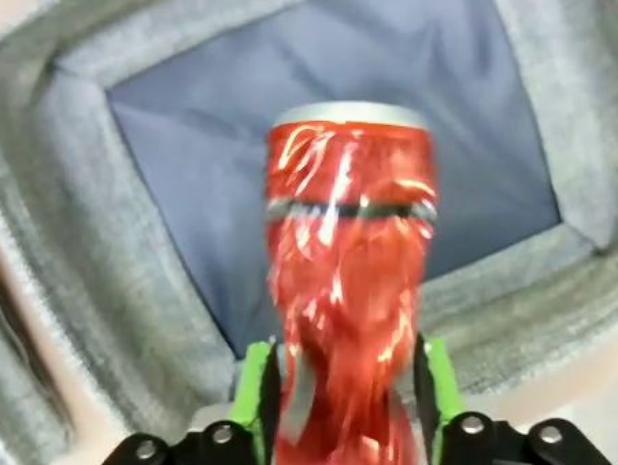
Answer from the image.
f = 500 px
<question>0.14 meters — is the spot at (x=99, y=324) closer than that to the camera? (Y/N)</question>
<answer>N</answer>
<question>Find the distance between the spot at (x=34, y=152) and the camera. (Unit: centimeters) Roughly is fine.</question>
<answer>21 centimeters from the camera.</answer>
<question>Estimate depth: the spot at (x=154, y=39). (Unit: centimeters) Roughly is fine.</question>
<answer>Approximately 22 centimeters.</answer>
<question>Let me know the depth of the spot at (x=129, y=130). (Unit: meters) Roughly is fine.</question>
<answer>The camera is 0.24 meters from the spot at (x=129, y=130).</answer>
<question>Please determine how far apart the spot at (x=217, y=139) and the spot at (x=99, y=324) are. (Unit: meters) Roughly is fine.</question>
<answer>The distance is about 0.11 meters.</answer>
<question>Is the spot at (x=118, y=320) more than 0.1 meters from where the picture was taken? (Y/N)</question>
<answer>Y</answer>
